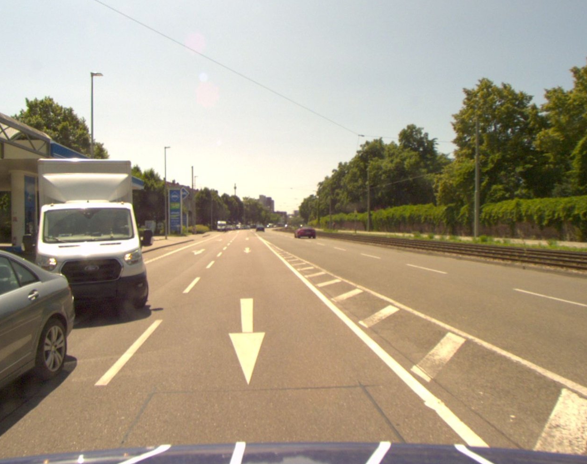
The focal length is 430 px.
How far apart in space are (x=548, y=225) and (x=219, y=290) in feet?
93.8

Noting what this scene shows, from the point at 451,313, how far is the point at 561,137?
3606 centimetres

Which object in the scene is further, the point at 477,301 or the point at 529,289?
the point at 529,289

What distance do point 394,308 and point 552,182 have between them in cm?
3772

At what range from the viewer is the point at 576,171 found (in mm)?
32088

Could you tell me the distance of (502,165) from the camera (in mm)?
40821

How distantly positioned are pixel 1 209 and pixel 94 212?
5148cm

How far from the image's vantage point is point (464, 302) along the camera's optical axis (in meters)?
9.22

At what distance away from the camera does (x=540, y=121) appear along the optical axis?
41.7 meters

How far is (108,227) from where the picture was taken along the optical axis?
28.6 feet

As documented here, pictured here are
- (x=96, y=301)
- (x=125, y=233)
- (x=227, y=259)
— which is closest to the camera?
(x=96, y=301)

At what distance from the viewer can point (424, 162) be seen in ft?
244

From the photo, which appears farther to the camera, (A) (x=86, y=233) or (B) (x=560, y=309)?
(B) (x=560, y=309)

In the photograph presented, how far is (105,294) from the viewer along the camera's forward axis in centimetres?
687

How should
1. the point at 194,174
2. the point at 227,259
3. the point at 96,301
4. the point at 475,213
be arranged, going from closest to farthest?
the point at 96,301, the point at 227,259, the point at 475,213, the point at 194,174

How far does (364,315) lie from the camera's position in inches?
310

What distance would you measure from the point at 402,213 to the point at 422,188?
14.2 m

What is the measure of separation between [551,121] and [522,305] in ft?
130

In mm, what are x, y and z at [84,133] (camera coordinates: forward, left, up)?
(44639, 23411, 10938)

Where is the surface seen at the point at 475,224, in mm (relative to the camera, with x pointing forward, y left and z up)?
(41659, -16206, 680)

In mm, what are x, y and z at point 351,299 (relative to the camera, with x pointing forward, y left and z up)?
(9429, -1166, -1443)

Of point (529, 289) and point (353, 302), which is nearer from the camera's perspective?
point (353, 302)

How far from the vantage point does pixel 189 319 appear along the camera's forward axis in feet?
25.0
